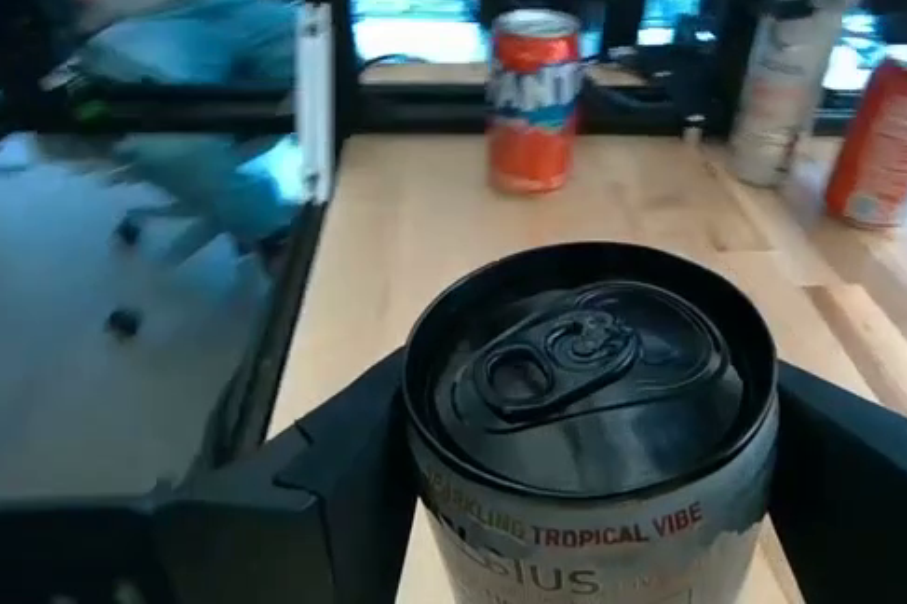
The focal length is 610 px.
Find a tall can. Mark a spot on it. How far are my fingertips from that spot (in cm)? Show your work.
Where the fingertips would meet: at (599, 371), depth ~ 10.9 cm
Tall can: at (583, 427), depth ~ 8.1 cm
Forward = object depth - fingertip depth = 8.1 - 10.9 = -2.8 cm
Right of the fingertips ~ -0.5 cm
Down from the fingertips ~ 0.3 cm
Distance = sqrt(forward**2 + right**2 + down**2) = sqrt((-2.8)**2 + (-0.5)**2 + 0.3**2) = 2.9 cm
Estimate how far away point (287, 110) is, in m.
0.52
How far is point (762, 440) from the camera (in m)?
0.08
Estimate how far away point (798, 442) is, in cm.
8.5
